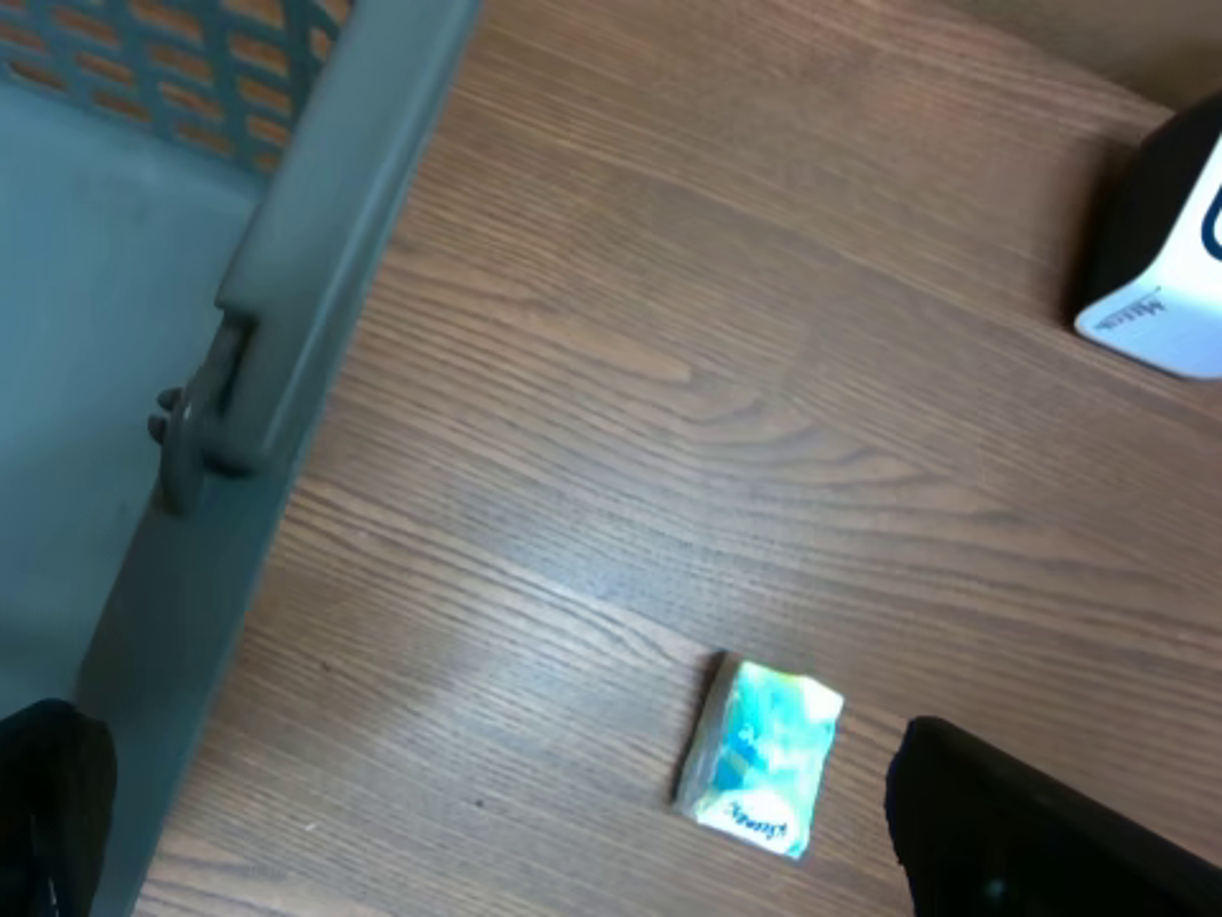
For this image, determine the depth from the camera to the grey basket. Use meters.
0.379 metres
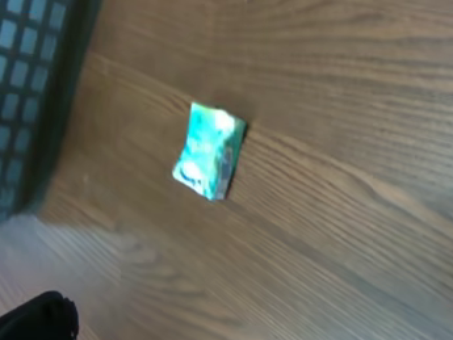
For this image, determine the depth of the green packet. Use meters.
0.363 metres
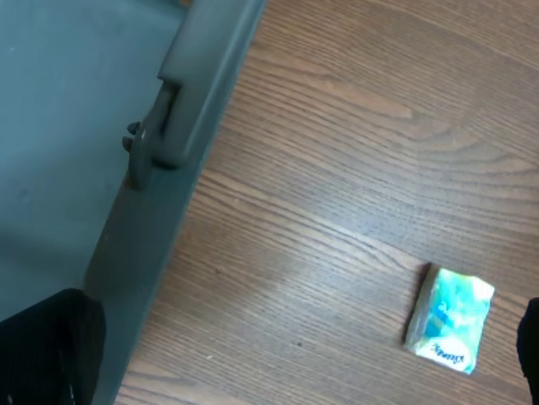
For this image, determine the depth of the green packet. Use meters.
0.352 metres
